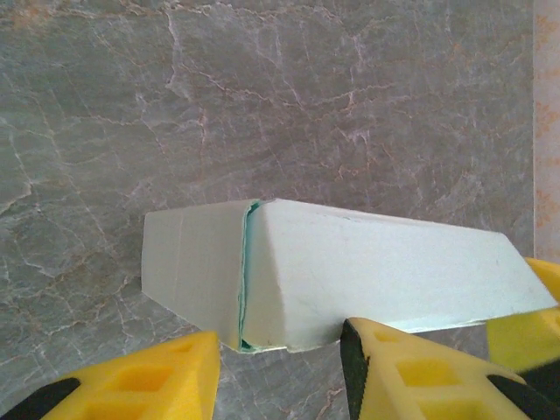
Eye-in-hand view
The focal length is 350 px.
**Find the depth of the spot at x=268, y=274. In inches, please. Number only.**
3.7

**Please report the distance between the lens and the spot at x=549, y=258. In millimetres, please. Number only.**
530

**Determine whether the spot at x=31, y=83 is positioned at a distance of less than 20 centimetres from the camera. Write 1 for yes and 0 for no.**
1

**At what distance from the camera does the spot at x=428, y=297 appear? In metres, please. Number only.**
0.116

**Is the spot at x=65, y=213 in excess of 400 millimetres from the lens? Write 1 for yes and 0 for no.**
0

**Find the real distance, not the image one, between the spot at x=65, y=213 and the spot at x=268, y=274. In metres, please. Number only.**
0.112

